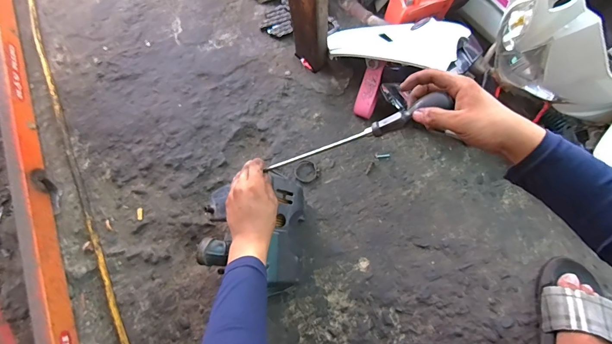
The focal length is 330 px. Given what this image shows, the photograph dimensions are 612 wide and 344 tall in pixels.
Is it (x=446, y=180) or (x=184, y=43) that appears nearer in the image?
(x=446, y=180)

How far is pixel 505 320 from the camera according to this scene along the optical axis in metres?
0.610

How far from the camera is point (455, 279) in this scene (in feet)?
2.075

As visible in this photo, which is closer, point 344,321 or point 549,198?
point 549,198

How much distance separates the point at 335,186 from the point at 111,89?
1.888ft

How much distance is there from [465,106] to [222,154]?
0.506m

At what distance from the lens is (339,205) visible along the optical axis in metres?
0.685

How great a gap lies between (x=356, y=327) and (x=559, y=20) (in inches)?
23.68

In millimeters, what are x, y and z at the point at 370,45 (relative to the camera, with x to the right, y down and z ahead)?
(130, -254, 663)

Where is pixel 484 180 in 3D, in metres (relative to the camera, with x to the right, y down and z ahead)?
(0.370, 0.017, 0.685)

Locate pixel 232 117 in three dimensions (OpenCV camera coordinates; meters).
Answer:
(-0.167, -0.123, 0.752)

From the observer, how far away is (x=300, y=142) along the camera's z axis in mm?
730

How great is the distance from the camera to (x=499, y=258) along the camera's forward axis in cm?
64.3

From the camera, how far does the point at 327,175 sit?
0.706 meters

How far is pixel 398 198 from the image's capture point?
0.683 meters

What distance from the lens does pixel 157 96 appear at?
2.525 feet

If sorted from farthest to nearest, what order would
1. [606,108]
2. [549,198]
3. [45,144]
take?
[45,144]
[606,108]
[549,198]

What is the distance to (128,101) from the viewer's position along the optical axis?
77.2 centimetres

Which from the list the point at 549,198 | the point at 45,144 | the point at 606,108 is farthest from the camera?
the point at 45,144

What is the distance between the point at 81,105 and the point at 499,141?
33.70 inches

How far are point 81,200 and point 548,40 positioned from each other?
0.913 metres

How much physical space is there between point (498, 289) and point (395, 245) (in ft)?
0.671

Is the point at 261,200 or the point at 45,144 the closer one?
the point at 261,200
